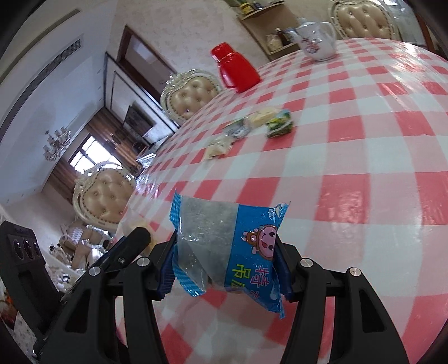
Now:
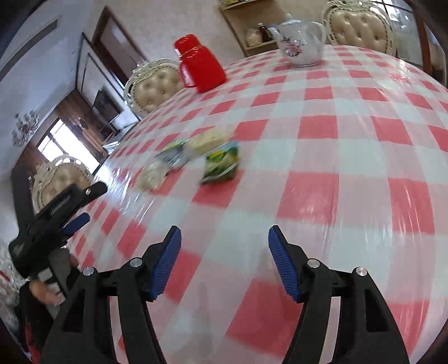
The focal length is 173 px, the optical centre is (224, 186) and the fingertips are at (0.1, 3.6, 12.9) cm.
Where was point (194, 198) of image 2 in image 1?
[263, 148]
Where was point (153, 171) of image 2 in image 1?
[220, 141]
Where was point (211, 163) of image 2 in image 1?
[272, 124]
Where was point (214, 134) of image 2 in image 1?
[268, 110]
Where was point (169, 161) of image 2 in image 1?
[234, 132]
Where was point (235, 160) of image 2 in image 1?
[290, 119]
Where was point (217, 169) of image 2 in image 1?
[279, 124]
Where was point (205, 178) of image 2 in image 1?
[271, 131]
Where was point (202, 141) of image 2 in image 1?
[259, 115]
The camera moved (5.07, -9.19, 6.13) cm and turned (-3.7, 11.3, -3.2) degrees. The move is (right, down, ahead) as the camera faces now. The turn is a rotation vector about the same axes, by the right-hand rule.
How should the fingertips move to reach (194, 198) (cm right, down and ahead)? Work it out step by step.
Same point in image 1: (263, 148)
Lens distortion: small
Corrected for the turn = (263, 148) rotated by (3.7, -11.3, 3.2) degrees = (231, 139)
Shift in y = 139 - 198 = -59 px
Pixels from centre = 139 - 186 = -47 px
Depth = (focal length * move down - pixels from centre * move ahead) / shift = (173 * (-9.19) - (-47) * 6.13) / (-59) = (-1589.87 - (-288.11)) / (-59) = -1301.76 / (-59) = 22.1 cm
Right of the camera = (x - centre x) * depth / focal length = (194 - 224) * 22.1 / 173 = -3.8 cm
Down from the camera = (y - centre y) * depth / focal length = (198 - 186) * 22.1 / 173 = 1.5 cm
Offset = (right, down, depth) - fingertips = (-3.8, 1.5, 22.1) - (0.1, 3.6, 12.9) = (-3.9, -2.1, 9.2) cm
Between the fingers? no
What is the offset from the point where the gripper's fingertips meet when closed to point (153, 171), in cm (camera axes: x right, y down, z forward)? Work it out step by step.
Same point in image 1: (220, 141)
Lens distortion: small
Corrected for the turn = (220, 141) rotated by (3.7, -11.3, 3.2) degrees = (188, 126)
Shift in y = 126 - 171 = -45 px
Pixels from centre = 126 - 186 = -60 px
Depth = (focal length * move down - pixels from centre * move ahead) / shift = (173 * (-9.19) - (-60) * 6.13) / (-45) = (-1589.87 - (-367.8)) / (-45) = -1222.07 / (-45) = 27.2 cm
Right of the camera: about -12.0 cm
Down from the camera: about -2.4 cm
Offset = (right, down, depth) - fingertips = (-12.0, -2.4, 27.2) - (0.1, 3.6, 12.9) = (-12.1, -6.0, 14.3) cm
Between the fingers? no
